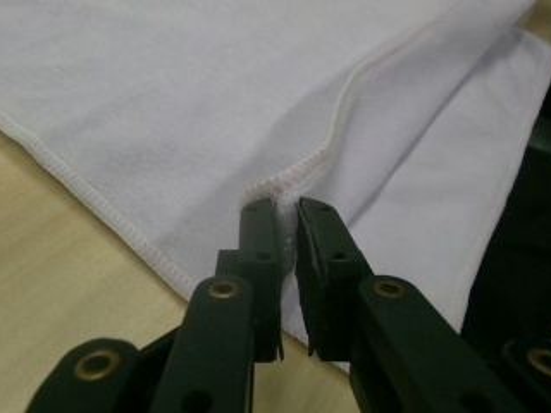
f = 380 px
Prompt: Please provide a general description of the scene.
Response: A black gripper with brass-coloured rings is pinching the stitched edge of a white cloth. The cloth is spread over a light wood-toned surface, with part of it raised and folded. A dark area is visible at the right side.

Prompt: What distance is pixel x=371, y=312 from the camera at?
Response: 6.4 cm

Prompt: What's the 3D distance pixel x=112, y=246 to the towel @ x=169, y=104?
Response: 8.6 cm

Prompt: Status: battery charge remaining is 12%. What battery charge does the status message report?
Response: The reported battery charge is 12%.

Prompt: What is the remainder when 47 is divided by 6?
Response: The remainder is 5.

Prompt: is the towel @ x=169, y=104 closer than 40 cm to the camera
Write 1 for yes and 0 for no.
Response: 1

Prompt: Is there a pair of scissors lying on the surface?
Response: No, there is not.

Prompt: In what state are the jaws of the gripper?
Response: The jaws are closed on an edge of the white cloth.

